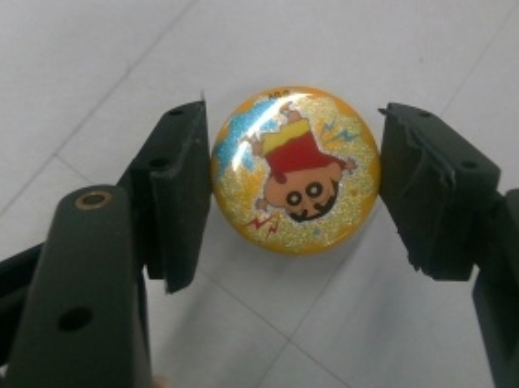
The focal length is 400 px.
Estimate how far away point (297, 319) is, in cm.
11.7
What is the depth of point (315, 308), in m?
0.118
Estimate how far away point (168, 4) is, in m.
0.140
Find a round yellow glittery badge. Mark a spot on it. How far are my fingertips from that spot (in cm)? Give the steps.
Where the fingertips would meet: at (286, 155), depth: about 10.8 cm
Round yellow glittery badge: at (293, 153), depth: about 9.3 cm
Ahead = object depth - fingertip depth = 9.3 - 10.8 = -1.5 cm
Right of the fingertips: about 0.1 cm
Down from the fingertips: about 0.0 cm
Straight-line distance = sqrt(ahead^2 + right^2 + down^2) = sqrt((-1.5)^2 + 0.1^2 + 0.0^2) = 1.5 cm
